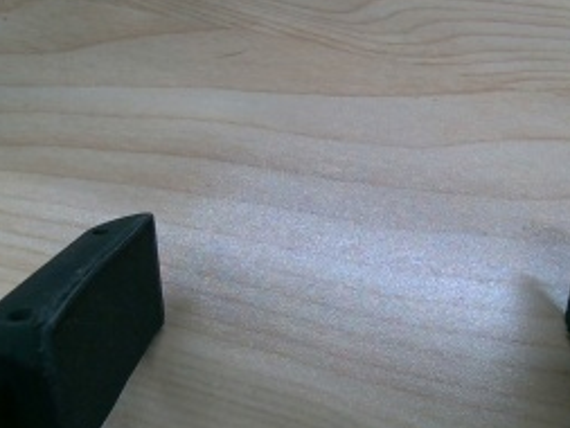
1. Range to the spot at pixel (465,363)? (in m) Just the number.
0.058
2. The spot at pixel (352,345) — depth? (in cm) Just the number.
6.0
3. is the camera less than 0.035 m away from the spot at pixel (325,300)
no
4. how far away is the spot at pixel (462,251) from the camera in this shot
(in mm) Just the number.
65
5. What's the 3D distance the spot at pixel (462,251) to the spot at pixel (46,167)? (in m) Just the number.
0.061
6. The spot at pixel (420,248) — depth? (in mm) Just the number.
65
